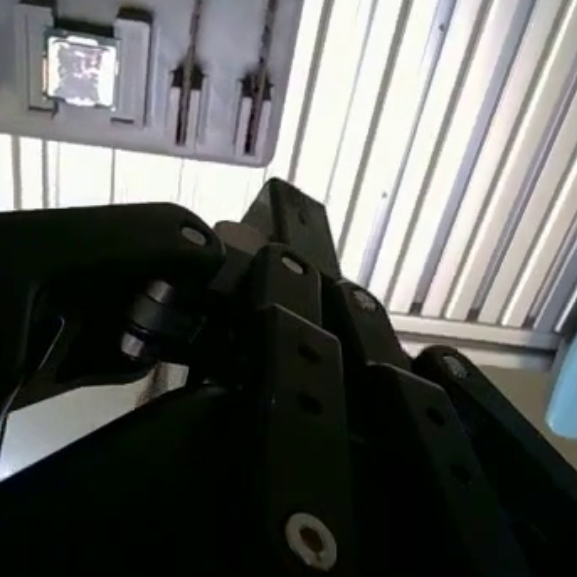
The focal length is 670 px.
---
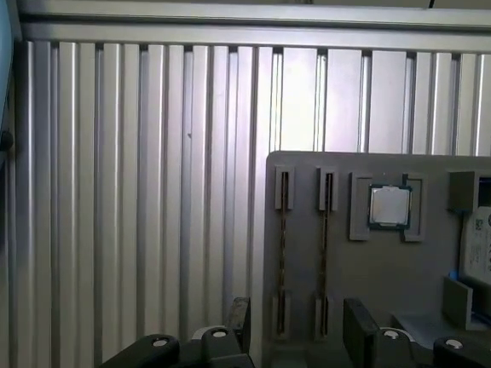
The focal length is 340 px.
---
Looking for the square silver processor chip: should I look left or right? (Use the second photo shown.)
Right.

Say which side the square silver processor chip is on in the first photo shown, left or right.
Left.

